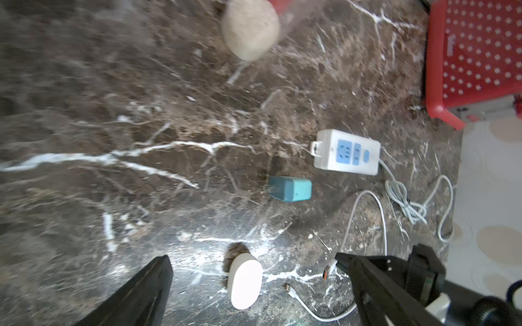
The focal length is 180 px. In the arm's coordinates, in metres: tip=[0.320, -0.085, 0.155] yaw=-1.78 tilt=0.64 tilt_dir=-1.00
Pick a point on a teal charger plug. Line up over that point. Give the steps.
Teal charger plug: at (287, 188)
Spot straight below the gripper: (203, 202)
Gap right in the picture: about 0.095 m
Gap up in the picture: about 0.015 m
Picture right, in the arm's axes = (cos(yaw), sin(yaw)) = (cos(-1.78), sin(-1.78)) = (-0.208, -0.978)
Picture up, in the arm's axes = (-sin(yaw), cos(yaw)) = (0.978, -0.208)
Move = gap right * picture right + gap up * picture up = 0.095 * (-0.208, -0.978) + 0.015 * (0.978, -0.208) = (-0.005, -0.096) m
New position = tip + move = (0.320, -0.085) + (-0.005, -0.096) = (0.315, -0.181) m
Length of the move = sqrt((-0.005)^2 + (-0.096)^2) = 0.096 m
Lined up before the move (within 0.02 m)? 0.096 >= 0.02, so no
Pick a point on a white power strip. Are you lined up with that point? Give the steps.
White power strip: at (343, 152)
Spot straight below the gripper: (203, 202)
Gap right in the picture: about 0.209 m
Gap up in the picture: about 0.059 m
Picture right, in the arm's axes = (cos(yaw), sin(yaw)) = (cos(-1.78), sin(-1.78)) = (-0.208, -0.978)
Picture up, in the arm's axes = (-sin(yaw), cos(yaw)) = (0.978, -0.208)
Move = gap right * picture right + gap up * picture up = 0.209 * (-0.208, -0.978) + 0.059 * (0.978, -0.208) = (0.014, -0.217) m
New position = tip + move = (0.320, -0.085) + (0.014, -0.217) = (0.334, -0.302) m
Length of the move = sqrt(0.014^2 + (-0.217)^2) = 0.217 m
Lined up (within 0.02 m)? 0.217 >= 0.02, so no
